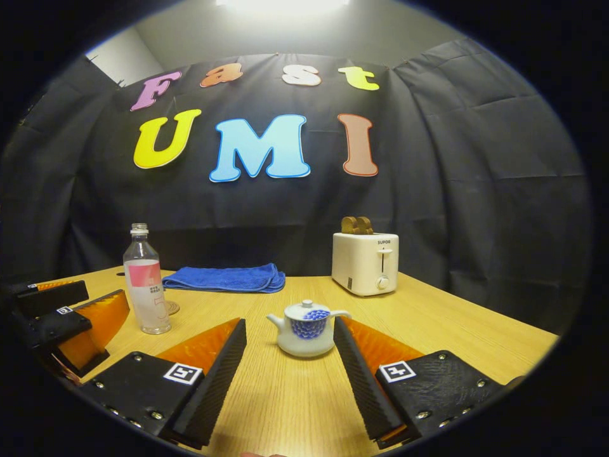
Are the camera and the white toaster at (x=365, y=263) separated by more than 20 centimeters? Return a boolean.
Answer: True
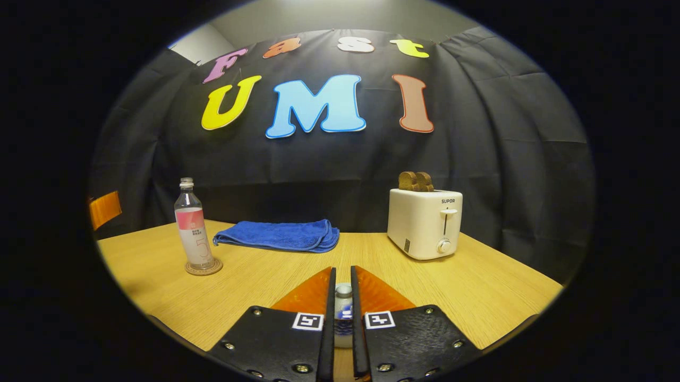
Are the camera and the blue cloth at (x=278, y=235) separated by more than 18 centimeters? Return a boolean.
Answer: True
